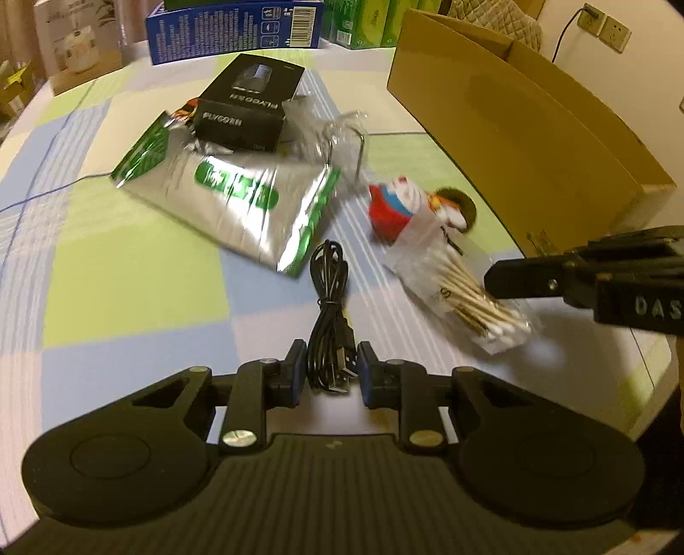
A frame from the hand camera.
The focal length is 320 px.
Query: What distance separates the point at (236, 434) from the camera?
(A) 6 centimetres
(B) 2 centimetres
(C) 4 centimetres
Result: (A) 6 centimetres
Query: Does the point at (189, 108) lie farther from the camera than the point at (63, 252)?
(A) No
(B) Yes
Result: (B) Yes
Query: What's the z-distance of the point at (79, 133) from the camera?
(A) 17 centimetres
(B) 10 centimetres
(C) 6 centimetres
(D) 27 centimetres
Result: (D) 27 centimetres
